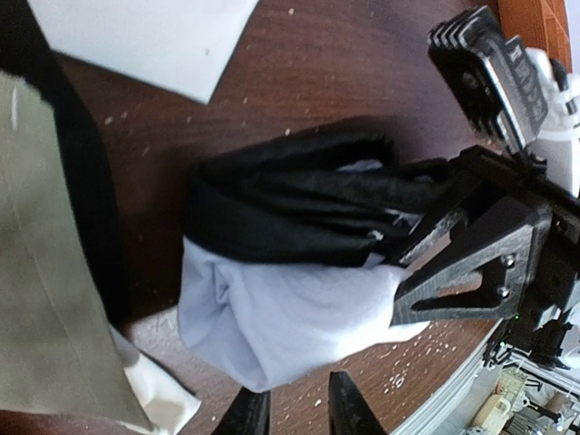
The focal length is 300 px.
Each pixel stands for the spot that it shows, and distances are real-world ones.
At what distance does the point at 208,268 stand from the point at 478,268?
4.92 inches

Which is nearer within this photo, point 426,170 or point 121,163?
point 121,163

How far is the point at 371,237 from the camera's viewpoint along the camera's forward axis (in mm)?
127

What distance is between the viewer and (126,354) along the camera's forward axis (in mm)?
87

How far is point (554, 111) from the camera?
0.279ft

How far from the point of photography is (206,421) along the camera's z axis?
12.9 centimetres

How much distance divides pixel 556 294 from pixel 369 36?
15.6 centimetres

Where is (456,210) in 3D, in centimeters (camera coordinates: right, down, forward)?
(7.3, -0.7, 12.8)

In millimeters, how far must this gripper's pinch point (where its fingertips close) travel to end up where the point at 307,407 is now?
99

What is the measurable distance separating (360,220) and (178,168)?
2.94 inches

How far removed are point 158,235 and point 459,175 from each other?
14.1 centimetres

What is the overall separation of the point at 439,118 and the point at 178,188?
167mm

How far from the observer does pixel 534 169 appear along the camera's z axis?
11.5 centimetres

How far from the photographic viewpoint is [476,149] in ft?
0.492

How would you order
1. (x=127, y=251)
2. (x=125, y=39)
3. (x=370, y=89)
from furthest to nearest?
(x=370, y=89) > (x=127, y=251) > (x=125, y=39)

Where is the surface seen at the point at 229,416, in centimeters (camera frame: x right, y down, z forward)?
(-1.7, 4.8, 6.6)

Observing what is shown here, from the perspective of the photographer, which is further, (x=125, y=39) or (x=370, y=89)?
(x=370, y=89)

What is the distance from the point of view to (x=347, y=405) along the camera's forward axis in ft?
0.228

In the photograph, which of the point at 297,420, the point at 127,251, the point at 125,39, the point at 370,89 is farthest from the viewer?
the point at 297,420

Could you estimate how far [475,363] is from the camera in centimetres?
40.7

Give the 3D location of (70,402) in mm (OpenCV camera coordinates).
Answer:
(-69, 53, 63)

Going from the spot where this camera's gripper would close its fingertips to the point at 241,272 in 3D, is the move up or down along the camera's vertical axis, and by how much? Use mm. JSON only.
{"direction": "up", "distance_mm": 37}

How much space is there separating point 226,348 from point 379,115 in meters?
0.128

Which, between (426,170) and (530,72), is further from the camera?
(426,170)

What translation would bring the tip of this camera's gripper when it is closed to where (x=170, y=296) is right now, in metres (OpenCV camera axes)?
(-0.049, -0.026, 0.013)

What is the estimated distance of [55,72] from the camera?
62 mm

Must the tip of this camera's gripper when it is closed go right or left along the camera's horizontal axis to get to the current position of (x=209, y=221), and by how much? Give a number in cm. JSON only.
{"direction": "left", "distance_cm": 3.0}
